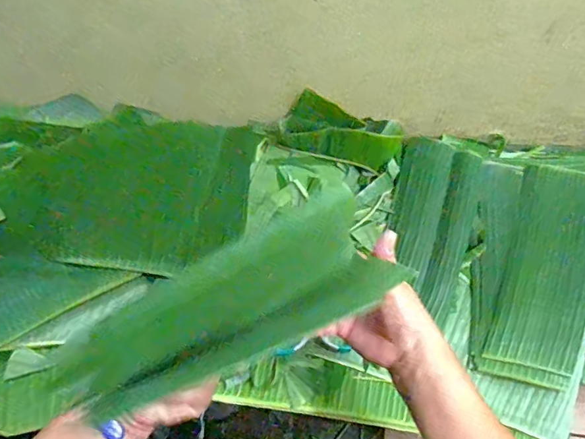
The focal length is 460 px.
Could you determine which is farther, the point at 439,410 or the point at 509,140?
the point at 509,140

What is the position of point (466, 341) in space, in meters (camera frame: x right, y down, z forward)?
(0.221, 0.156, 0.558)

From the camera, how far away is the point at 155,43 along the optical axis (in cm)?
66.0

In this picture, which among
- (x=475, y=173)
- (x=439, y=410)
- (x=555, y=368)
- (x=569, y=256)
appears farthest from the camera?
(x=475, y=173)

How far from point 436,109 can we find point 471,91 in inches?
1.94

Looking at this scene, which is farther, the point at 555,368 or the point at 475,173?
the point at 475,173

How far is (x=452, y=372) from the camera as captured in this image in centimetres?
37.1

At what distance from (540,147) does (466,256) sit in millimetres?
208

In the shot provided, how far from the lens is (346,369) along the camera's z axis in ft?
1.848

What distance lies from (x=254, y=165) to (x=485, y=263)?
0.347 m

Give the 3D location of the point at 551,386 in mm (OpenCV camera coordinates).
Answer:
(312, 201, 512)

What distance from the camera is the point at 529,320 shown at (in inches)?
21.48

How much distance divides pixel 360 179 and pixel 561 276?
0.296 metres

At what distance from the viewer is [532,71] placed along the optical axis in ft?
1.837

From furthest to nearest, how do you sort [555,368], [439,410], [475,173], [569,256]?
[475,173] → [569,256] → [555,368] → [439,410]

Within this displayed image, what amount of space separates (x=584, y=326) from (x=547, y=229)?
13.4 cm

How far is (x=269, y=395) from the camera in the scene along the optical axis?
1.831ft

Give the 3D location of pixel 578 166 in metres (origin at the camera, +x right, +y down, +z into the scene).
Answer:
(0.405, -0.075, 0.628)

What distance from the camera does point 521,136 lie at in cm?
64.9

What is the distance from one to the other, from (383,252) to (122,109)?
0.480m

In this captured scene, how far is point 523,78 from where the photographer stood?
572 millimetres

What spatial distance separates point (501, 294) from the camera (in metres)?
0.573

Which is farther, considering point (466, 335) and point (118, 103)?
point (118, 103)
